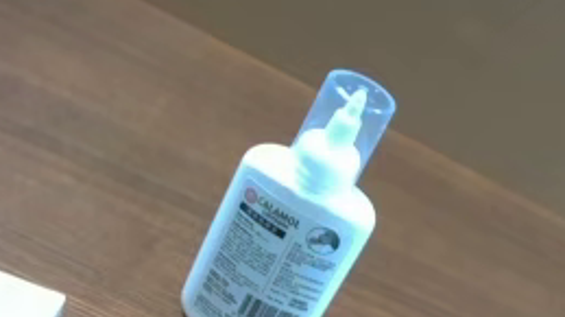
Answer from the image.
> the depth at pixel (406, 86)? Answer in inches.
24.0
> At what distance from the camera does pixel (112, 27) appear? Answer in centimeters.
56.8
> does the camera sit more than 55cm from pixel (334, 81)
No.
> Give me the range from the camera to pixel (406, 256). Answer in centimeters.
46.4
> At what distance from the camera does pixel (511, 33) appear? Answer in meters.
0.568
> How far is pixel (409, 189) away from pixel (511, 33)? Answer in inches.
6.1
